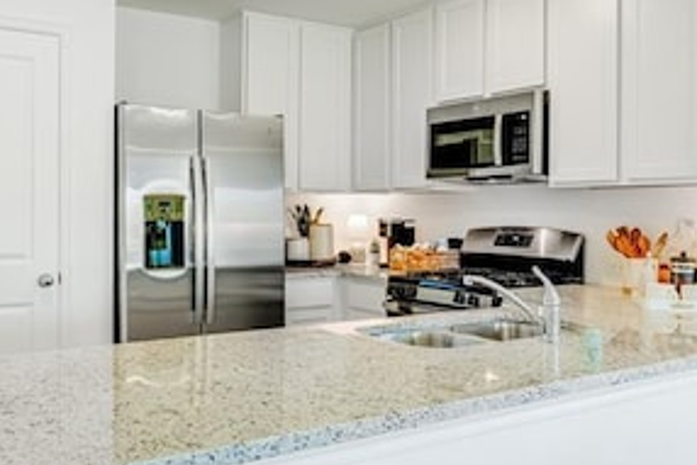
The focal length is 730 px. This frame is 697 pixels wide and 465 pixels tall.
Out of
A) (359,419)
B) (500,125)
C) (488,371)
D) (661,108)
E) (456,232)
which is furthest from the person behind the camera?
(456,232)

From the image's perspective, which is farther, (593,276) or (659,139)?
(593,276)

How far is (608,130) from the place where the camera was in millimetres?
3191

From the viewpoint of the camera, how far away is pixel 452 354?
182 cm

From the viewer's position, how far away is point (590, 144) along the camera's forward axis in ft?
10.7

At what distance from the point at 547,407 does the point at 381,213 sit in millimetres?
3388

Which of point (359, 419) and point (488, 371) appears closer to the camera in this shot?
point (359, 419)

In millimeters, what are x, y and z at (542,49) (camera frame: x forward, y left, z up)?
(3443, -889, 857)

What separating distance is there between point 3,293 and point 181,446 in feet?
7.30

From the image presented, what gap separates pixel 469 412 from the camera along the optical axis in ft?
4.76

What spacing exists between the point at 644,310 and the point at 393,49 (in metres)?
2.23

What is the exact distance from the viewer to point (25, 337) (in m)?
3.06

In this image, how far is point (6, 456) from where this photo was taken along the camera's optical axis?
107cm

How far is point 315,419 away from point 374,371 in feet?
1.23

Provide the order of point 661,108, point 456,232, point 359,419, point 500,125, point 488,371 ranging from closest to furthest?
point 359,419
point 488,371
point 661,108
point 500,125
point 456,232

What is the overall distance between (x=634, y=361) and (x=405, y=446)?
71cm

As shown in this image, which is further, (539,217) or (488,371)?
(539,217)

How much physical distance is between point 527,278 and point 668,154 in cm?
103

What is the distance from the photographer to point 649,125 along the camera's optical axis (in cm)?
305

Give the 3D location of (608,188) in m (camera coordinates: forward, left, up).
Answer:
(3.62, -1.24, 0.22)

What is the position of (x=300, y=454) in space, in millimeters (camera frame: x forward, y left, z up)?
(1268, 86, -379)

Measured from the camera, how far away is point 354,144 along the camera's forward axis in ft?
15.1

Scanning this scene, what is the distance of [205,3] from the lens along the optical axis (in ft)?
12.9
